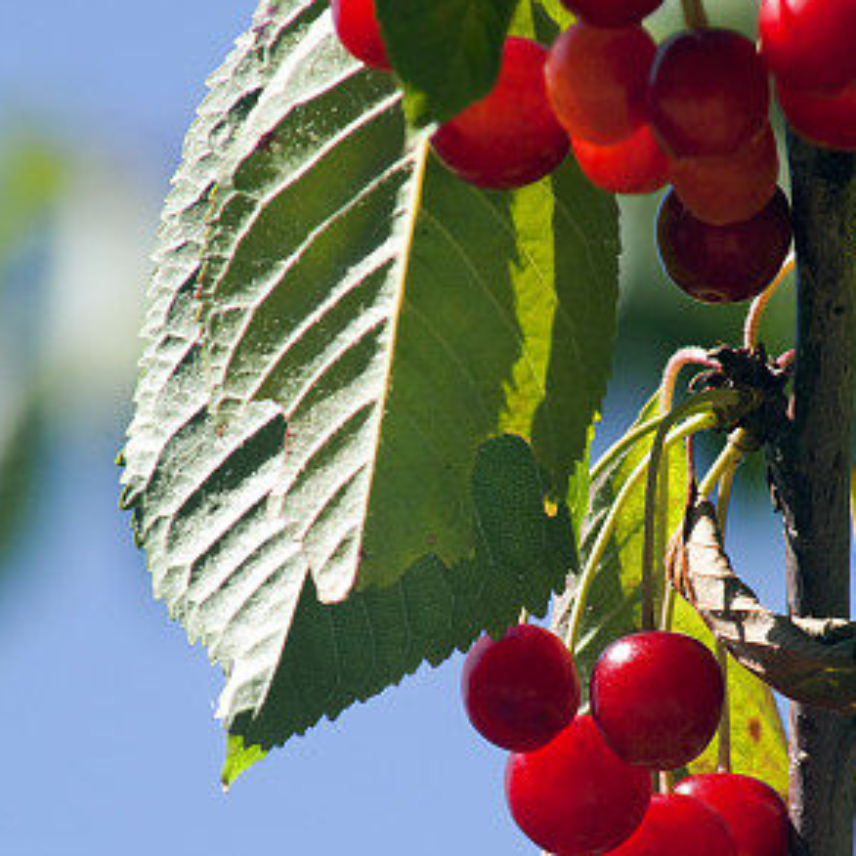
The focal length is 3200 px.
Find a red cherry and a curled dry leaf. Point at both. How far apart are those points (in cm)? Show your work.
Red cherry: at (505, 124), depth: about 44.6 cm
Curled dry leaf: at (834, 652), depth: about 44.3 cm
Gap in the image plane: about 8.6 cm
Depth gap = 44.6 - 44.3 = 0.3 cm
Straight-line distance = sqrt(gap in the image plane^2 + depth gap^2) = sqrt(8.6^2 + 0.3^2) = 8.6 cm
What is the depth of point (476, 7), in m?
0.415
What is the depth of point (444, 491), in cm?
49.2
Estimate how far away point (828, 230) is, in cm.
46.8
